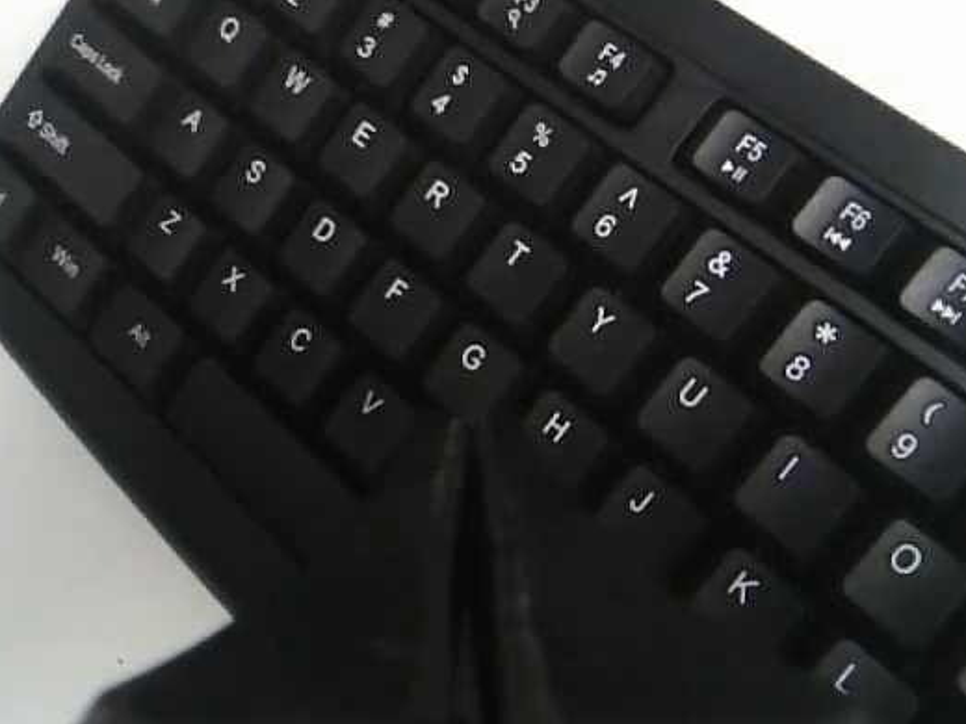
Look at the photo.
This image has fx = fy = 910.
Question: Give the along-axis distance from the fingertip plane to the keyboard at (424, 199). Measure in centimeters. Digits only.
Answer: 6.2

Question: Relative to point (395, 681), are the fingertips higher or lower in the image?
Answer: Higher

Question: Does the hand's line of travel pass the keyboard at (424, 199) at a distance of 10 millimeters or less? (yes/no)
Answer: No

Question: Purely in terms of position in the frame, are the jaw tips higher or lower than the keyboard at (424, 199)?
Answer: Lower

